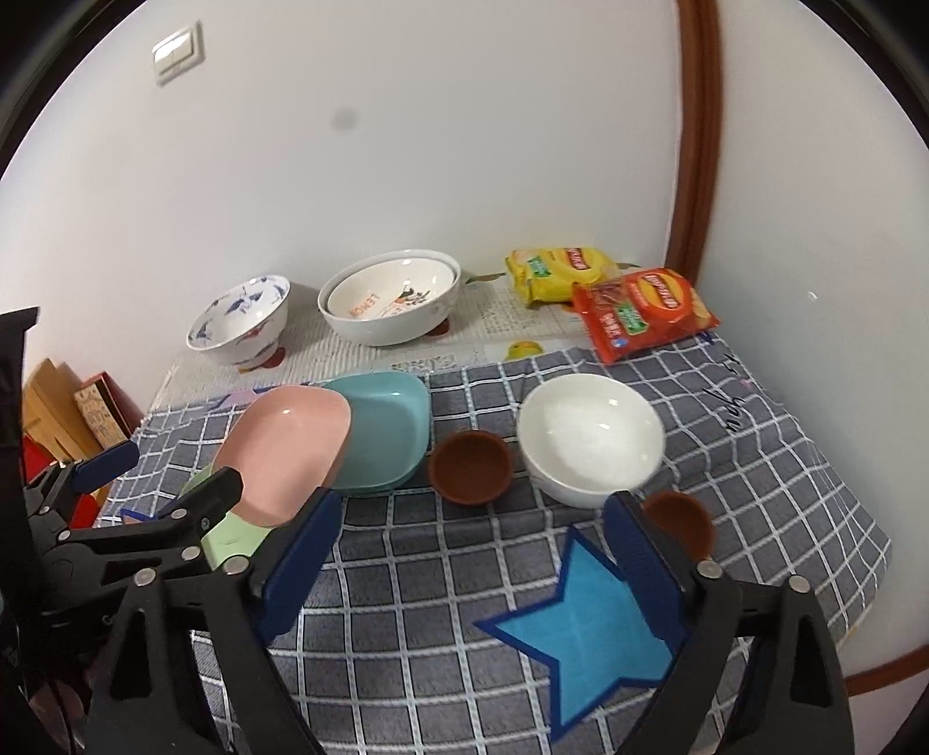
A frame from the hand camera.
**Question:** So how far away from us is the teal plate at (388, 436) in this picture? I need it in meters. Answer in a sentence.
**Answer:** Looking through the camera, the teal plate at (388, 436) is about 0.351 m away.

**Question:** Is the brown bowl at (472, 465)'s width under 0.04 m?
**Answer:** No

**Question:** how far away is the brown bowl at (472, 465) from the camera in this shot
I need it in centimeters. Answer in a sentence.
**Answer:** From where the picture was taken, the brown bowl at (472, 465) is about 30.7 cm away.

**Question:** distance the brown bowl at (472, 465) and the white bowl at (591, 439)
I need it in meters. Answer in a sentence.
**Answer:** The segment joining the brown bowl at (472, 465) and the white bowl at (591, 439) has a length of 0.110 m.

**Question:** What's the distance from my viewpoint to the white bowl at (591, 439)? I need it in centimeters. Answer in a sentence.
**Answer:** The white bowl at (591, 439) appears at a camera distance of 30.8 cm.

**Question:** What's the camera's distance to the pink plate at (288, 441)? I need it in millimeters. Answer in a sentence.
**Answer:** The depth of the pink plate at (288, 441) is 312 mm.

